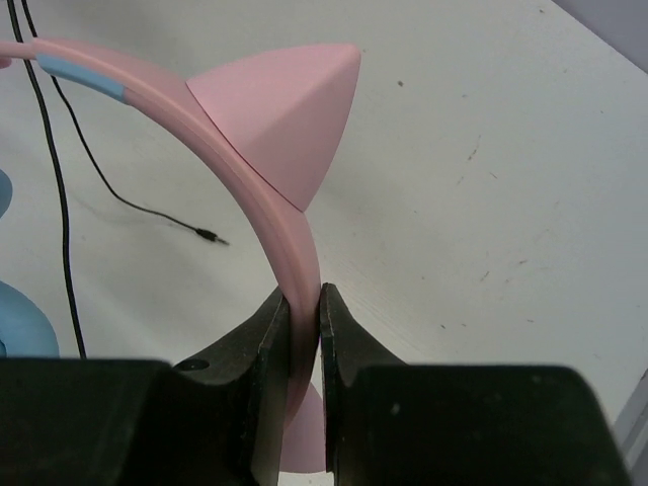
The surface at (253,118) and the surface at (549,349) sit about 401mm from each other.
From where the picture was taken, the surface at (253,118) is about 105mm away.
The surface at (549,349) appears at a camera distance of 393mm.
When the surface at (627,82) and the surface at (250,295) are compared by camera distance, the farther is the surface at (627,82).
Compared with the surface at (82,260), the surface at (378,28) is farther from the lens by 69mm.
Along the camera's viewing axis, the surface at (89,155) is 387mm out.
